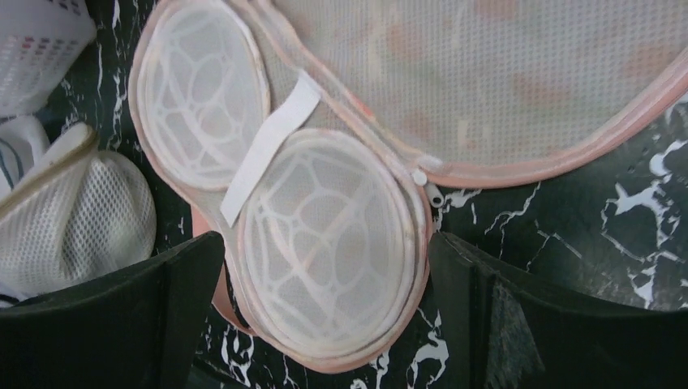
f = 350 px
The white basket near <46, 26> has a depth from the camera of 35 centimeters.
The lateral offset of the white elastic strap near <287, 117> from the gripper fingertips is 3 centimeters left.
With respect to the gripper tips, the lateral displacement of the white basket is 29 centimeters left.
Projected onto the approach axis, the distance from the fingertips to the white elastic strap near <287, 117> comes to 12 centimeters.
